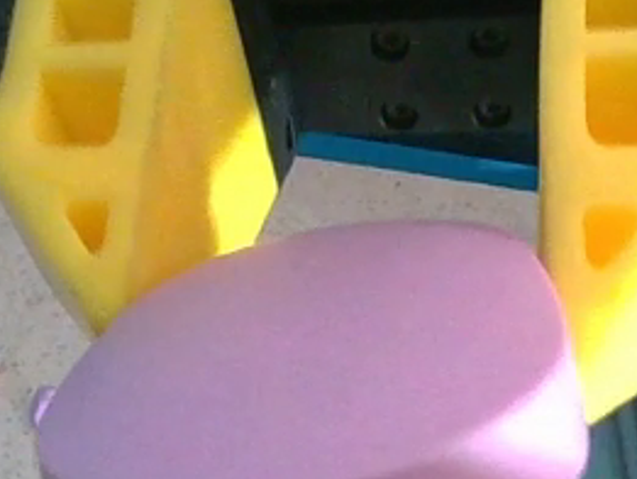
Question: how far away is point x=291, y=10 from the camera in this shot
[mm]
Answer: 152 mm

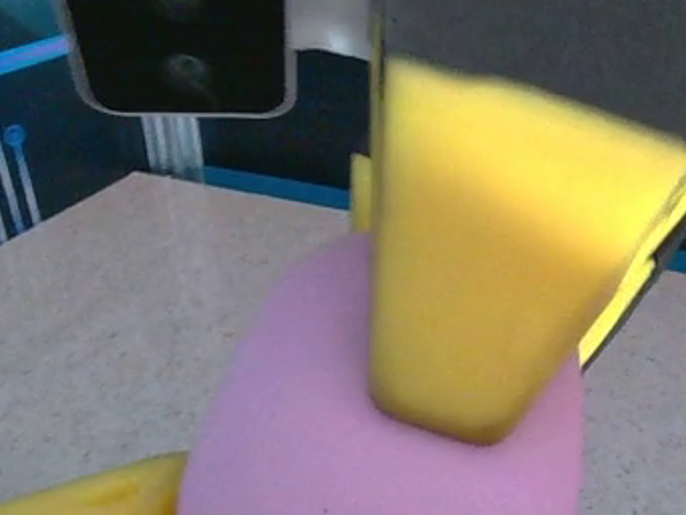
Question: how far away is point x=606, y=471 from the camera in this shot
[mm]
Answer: 433 mm

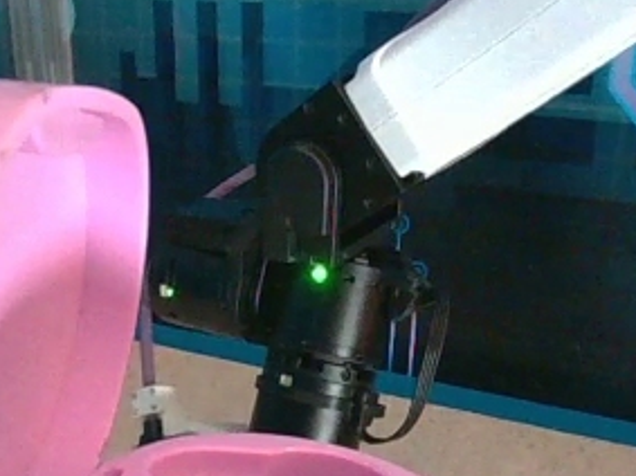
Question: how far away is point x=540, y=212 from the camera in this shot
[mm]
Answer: 680 mm

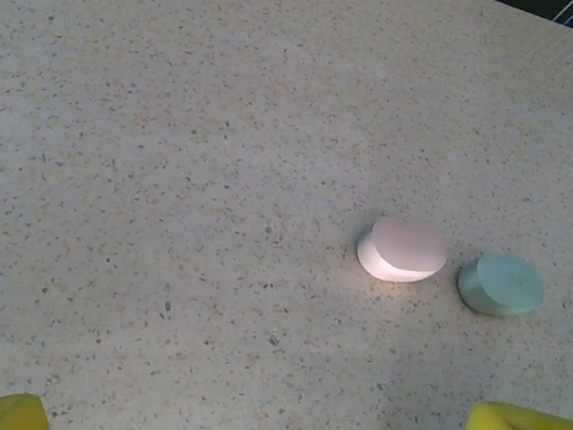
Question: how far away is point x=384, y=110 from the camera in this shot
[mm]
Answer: 423 mm

